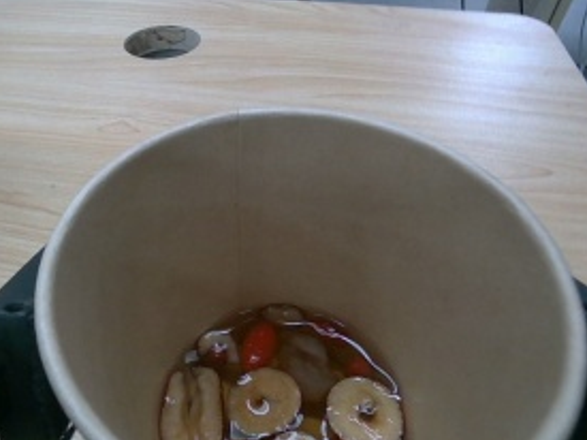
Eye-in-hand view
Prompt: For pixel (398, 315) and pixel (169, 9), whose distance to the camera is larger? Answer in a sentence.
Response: Pixel (169, 9) lies farther out.

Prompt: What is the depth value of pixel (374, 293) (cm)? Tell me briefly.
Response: Looks like 11.6 centimeters.

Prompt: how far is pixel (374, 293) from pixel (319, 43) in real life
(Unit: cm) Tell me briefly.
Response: Best guess: 22.3 centimeters.

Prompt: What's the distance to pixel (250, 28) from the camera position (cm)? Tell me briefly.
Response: 30.9 centimeters.

